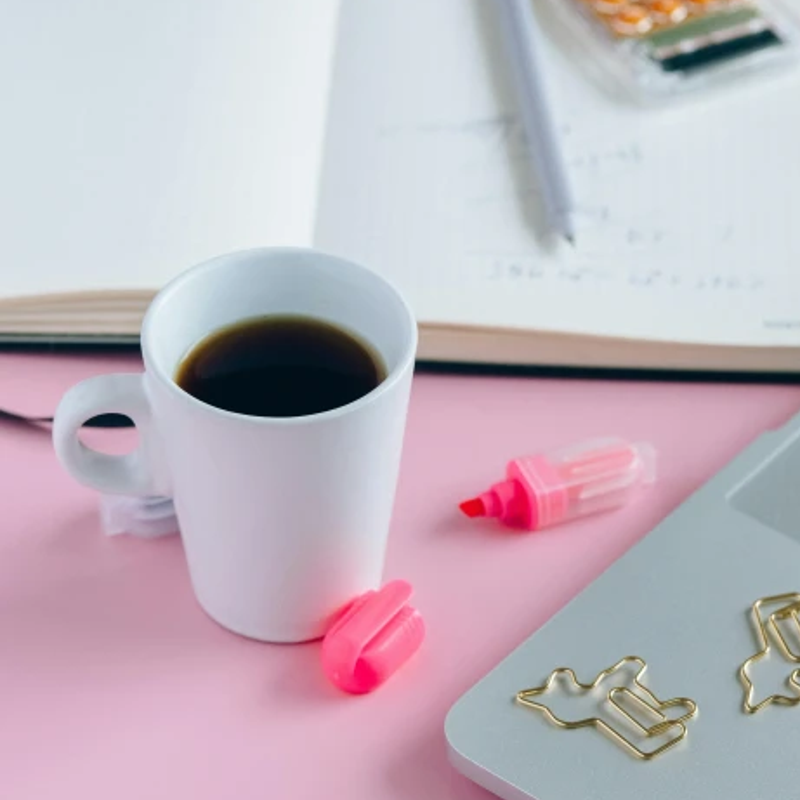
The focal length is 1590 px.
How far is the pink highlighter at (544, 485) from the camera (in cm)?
62.2
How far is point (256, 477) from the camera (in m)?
0.54
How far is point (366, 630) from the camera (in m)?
0.56
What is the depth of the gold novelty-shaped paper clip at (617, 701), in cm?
52.3
